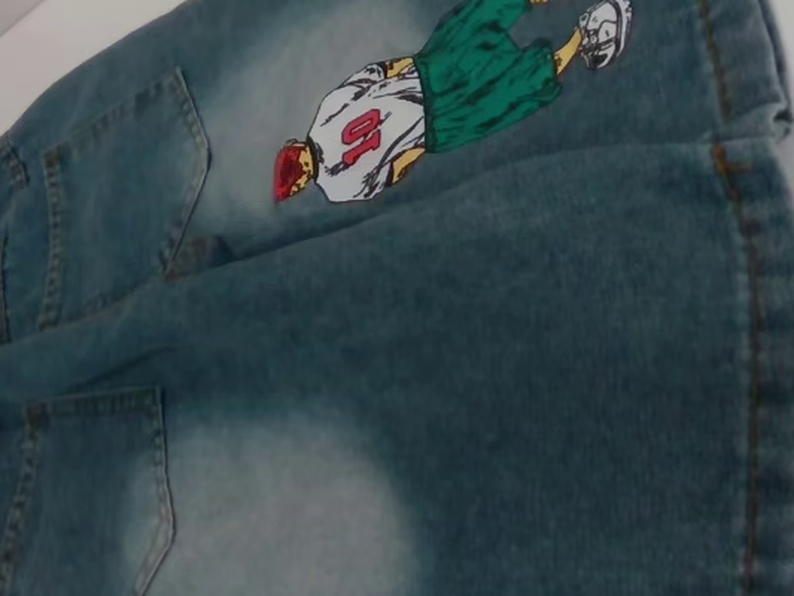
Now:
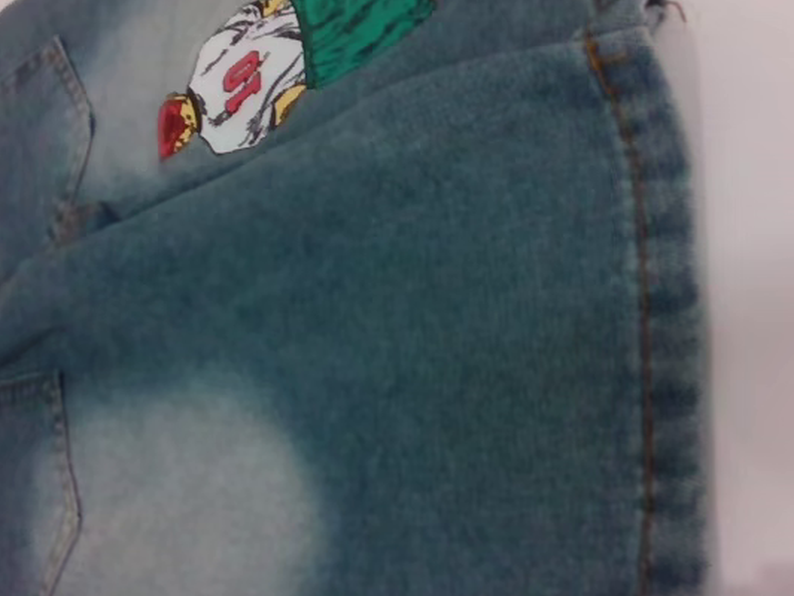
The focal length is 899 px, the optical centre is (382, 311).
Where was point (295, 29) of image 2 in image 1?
[418, 93]
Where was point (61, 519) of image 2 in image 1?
[156, 530]
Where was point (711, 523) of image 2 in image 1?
out of view
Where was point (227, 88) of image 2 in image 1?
[345, 141]
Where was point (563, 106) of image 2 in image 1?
[687, 200]
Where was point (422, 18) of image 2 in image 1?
[547, 101]
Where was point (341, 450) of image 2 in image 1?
[440, 496]
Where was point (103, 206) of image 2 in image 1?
[218, 240]
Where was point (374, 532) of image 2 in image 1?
[469, 578]
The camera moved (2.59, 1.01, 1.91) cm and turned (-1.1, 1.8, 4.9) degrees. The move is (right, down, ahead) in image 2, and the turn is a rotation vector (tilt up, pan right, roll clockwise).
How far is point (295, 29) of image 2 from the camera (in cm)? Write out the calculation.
Match in image 1: (418, 93)
Lens distortion: small
Without the rotation = (418, 93) rotated by (1.1, -1.8, -4.9) degrees = (370, 74)
Shift in x = 370 - 295 = 75 px
Pixels from centre = 370 - 382 = -12 px
Depth = (focal length · move right - pixels from centre · move ahead) / shift = (899 · 2.59 - (-12) · 1.91) / 75 = (2328.41 - (-22.92)) / 75 = 2351.33 / 75 = 31.4 cm
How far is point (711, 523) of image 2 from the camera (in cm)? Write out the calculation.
Match in image 1: out of view, so can't triangulate
Estimated depth ≈ 19.8 cm
